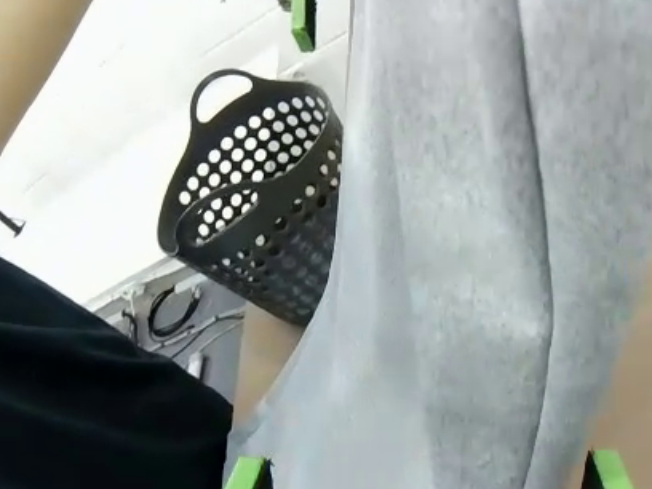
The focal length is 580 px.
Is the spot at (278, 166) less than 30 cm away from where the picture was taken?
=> Nope
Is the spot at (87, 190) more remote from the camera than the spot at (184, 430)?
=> Yep
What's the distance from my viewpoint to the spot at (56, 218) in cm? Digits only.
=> 149.0
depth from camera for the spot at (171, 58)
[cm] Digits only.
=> 174.3
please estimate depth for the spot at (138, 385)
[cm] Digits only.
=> 61.1
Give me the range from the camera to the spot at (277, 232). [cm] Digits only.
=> 54.6
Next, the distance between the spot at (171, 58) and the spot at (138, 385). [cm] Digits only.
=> 138.9
